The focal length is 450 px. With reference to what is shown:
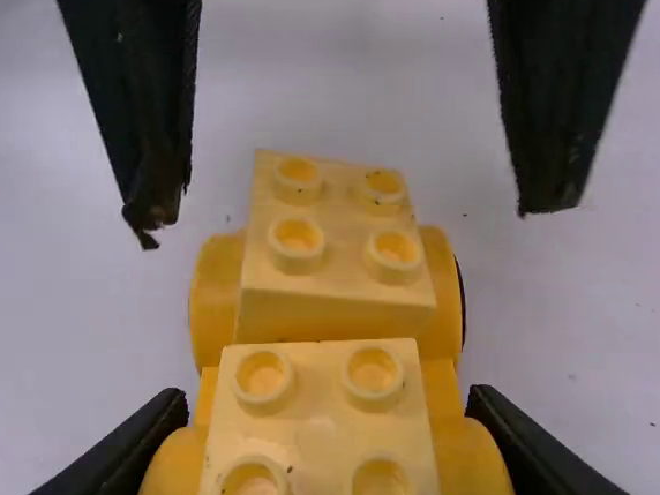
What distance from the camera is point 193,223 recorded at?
0.154 m

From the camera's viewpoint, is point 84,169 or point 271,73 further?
point 271,73

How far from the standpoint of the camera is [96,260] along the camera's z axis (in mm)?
145

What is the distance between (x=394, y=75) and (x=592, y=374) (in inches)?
6.22

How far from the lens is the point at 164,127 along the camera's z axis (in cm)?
7.4

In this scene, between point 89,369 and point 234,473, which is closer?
point 234,473

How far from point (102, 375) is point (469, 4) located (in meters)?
0.272

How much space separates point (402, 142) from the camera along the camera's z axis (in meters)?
0.178

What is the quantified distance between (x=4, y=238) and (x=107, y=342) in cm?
6.7

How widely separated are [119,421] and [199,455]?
51 millimetres

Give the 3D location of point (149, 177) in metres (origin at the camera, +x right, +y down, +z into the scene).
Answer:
(-0.027, -0.011, 0.068)

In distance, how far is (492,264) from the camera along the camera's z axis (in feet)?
0.441

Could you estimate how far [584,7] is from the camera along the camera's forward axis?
0.064 metres

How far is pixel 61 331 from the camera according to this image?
0.418ft

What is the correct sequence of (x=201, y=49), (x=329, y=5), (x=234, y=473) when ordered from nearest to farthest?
(x=234, y=473) → (x=201, y=49) → (x=329, y=5)

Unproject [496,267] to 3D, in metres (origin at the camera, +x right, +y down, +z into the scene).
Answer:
(0.049, 0.006, 0.134)

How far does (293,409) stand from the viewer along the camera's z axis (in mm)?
67

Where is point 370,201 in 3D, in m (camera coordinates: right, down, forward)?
(0.008, -0.009, 0.087)

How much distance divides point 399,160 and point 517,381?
0.091 m

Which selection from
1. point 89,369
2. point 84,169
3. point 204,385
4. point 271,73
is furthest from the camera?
point 271,73

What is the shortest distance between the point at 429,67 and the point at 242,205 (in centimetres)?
12.2

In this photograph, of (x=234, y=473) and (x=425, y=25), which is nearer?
(x=234, y=473)

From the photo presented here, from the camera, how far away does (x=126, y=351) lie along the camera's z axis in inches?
4.80
